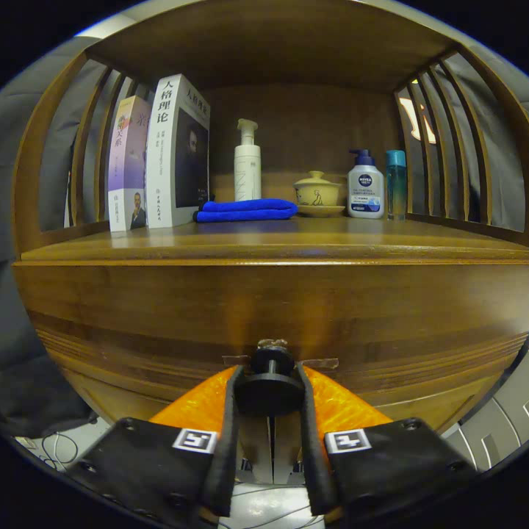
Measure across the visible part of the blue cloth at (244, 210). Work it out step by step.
True size ≈ 13.5 cm
Opposite edges: (195, 212), (296, 208)
Size in the image = √((296 − 195)² + (212 − 208)²) = 101 px
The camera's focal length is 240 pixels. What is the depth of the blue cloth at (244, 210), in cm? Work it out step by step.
Depth = focal length × true size / size in the image = 240 × 13.5 / 101 = 32.1 cm
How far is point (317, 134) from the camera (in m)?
0.407
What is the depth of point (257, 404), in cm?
10.5
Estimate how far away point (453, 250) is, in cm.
12.3
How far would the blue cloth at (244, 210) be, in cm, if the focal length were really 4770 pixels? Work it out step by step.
Depth = focal length × true size / size in the image = 4770 × 13.5 / 101 = 637.6 cm
